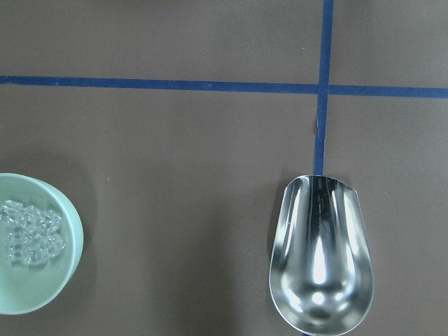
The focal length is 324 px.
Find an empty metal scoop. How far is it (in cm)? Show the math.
Position in the image: (321, 255)
Edge pixels: (271, 255), (370, 255)
Apparent size = 370 - 271 = 99 px
Actual size ≈ 9.5 cm
Distance = focal length · actual size / apparent size = 324 · 9.5 / 99 = 31.1 cm
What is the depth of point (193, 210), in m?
0.349
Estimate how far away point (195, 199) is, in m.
0.349
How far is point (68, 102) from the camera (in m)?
0.357
